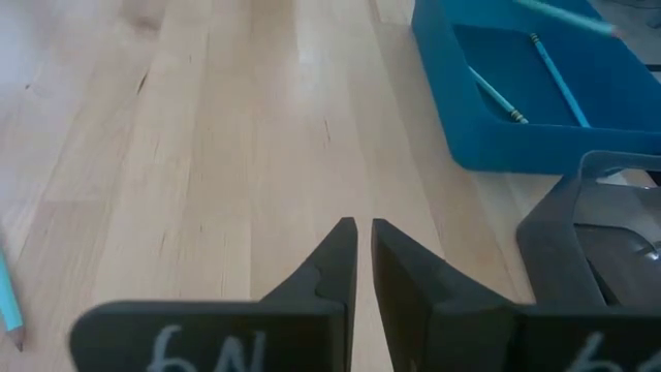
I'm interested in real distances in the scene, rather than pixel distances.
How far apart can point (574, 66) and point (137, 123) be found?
45.3cm

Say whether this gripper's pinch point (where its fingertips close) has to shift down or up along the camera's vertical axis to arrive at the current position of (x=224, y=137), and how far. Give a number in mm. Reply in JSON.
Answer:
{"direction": "up", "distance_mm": 56}

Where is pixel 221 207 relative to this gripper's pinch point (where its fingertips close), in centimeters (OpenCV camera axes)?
(-8.9, -0.1, 13.3)

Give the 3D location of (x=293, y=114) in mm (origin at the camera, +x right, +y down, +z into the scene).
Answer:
(-33, -63, 304)

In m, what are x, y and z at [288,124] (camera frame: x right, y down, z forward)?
(-0.036, -0.052, 0.296)

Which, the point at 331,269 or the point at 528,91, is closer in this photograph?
the point at 331,269

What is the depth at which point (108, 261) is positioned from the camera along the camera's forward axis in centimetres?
20.9

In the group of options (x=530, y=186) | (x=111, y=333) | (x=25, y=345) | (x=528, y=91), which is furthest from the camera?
(x=528, y=91)

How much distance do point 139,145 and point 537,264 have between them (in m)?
0.31

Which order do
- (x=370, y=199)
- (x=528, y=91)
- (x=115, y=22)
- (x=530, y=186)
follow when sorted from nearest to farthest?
(x=370, y=199)
(x=530, y=186)
(x=115, y=22)
(x=528, y=91)

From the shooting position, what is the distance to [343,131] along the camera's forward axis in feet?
0.99

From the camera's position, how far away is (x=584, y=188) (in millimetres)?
243

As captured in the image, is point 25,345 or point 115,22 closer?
point 25,345

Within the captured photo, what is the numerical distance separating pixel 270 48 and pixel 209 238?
0.724 feet

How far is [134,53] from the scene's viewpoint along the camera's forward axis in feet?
1.04

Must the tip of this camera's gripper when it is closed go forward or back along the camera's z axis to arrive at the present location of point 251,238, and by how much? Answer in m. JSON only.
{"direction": "forward", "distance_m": 0.123}

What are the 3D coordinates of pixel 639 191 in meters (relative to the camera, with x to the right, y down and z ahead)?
(0.241, 0.006, 0.258)

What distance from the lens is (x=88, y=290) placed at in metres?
0.20

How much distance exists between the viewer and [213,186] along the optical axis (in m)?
0.25

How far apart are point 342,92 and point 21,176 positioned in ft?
0.86

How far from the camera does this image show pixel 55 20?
12.90 inches

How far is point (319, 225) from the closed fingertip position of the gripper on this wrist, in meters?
0.14

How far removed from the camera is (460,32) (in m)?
0.42

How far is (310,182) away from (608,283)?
23.9 centimetres

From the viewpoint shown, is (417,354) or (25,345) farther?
(25,345)

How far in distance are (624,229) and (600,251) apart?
0.125 feet

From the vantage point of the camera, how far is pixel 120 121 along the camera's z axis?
27.1 centimetres
